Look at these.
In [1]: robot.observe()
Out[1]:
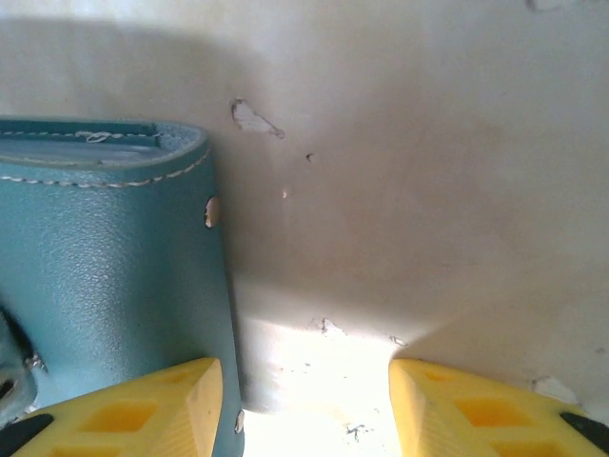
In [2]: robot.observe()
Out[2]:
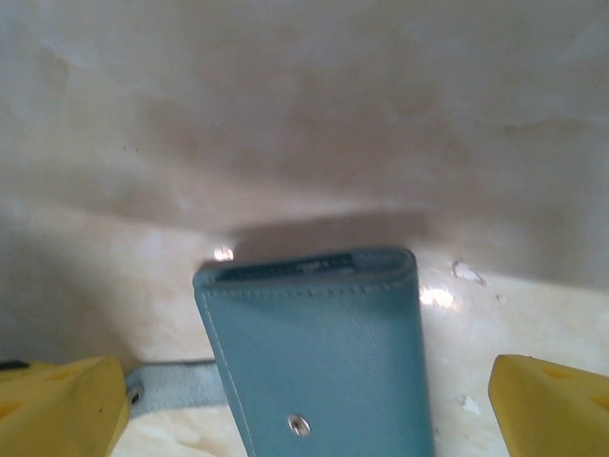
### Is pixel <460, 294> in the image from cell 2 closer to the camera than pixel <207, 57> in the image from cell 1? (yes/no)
no

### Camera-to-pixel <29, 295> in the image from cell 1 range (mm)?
74

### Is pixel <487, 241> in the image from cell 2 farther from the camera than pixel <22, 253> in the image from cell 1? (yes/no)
yes

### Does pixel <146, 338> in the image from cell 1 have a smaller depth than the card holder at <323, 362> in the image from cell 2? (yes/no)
yes

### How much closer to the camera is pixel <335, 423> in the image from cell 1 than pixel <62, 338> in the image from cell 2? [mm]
48

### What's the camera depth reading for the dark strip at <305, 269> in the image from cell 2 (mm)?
120

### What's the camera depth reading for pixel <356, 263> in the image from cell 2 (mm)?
116

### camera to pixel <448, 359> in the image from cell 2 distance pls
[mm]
132

